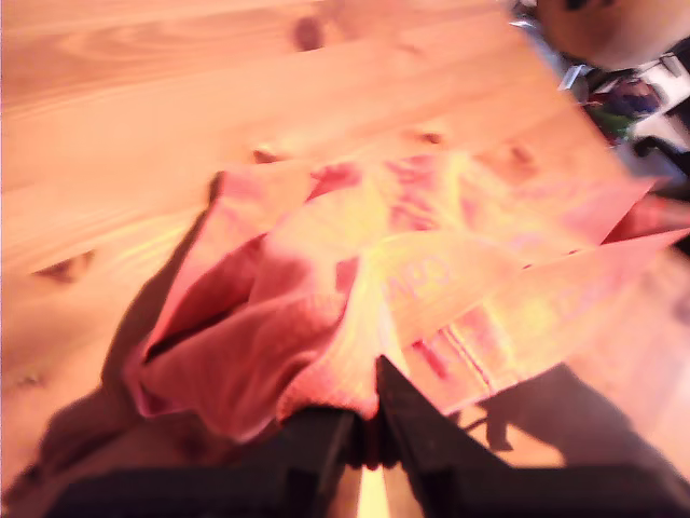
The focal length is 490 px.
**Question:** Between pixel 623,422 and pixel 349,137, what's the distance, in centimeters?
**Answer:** 32.7 cm.

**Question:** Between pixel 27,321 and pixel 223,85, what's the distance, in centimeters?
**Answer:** 20.5 cm.

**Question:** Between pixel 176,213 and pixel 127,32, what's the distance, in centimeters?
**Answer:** 14.0 cm.

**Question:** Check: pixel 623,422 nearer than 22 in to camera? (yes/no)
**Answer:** Yes.

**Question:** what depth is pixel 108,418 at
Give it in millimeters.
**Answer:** 243 mm.

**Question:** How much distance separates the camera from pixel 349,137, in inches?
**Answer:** 15.4 in.

